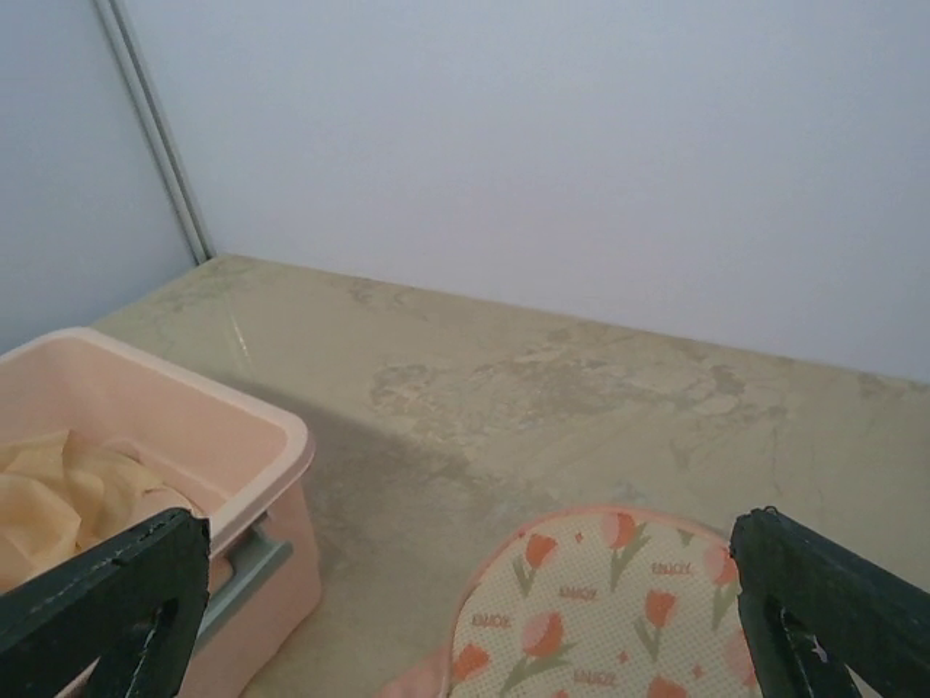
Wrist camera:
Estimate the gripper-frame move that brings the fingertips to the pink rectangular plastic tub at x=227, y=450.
Left: 163 millimeters; down: 157 millimeters; forward: 237 millimeters.
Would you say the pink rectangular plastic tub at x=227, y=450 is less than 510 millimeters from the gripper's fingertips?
Yes.
